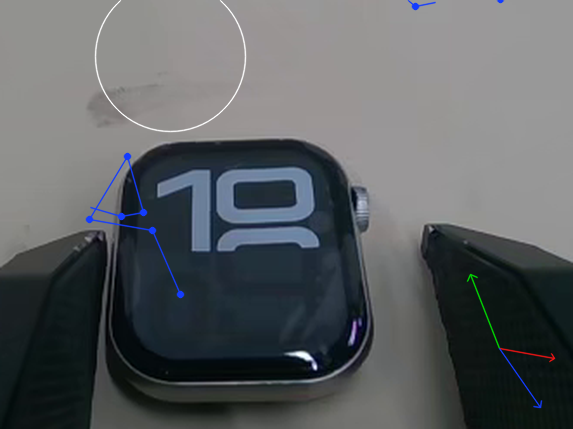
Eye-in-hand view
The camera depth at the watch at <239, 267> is 9.1 cm.
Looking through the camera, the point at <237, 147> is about 10.3 cm away.
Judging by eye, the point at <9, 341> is 6.8 cm from the camera.
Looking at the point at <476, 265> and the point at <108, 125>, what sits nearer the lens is the point at <476, 265>.
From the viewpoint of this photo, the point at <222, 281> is 8.9 cm away.
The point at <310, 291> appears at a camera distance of 8.9 cm.
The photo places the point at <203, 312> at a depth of 8.7 cm.
